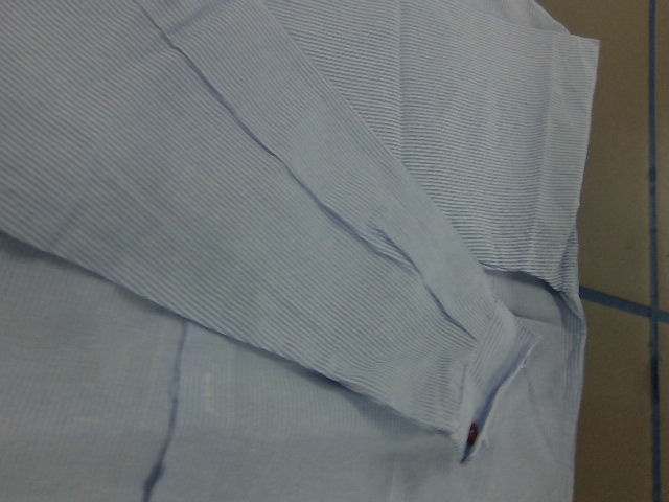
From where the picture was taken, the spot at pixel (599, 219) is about 39.6 centimeters away.
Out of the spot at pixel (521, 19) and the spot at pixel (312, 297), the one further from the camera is the spot at pixel (521, 19).
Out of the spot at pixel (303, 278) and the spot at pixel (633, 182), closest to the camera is the spot at pixel (303, 278).
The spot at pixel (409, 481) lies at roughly 28.1 centimeters from the camera.
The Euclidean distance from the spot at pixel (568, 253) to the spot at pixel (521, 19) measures 18.9 centimeters.
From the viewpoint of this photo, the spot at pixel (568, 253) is 36.6 centimeters away.
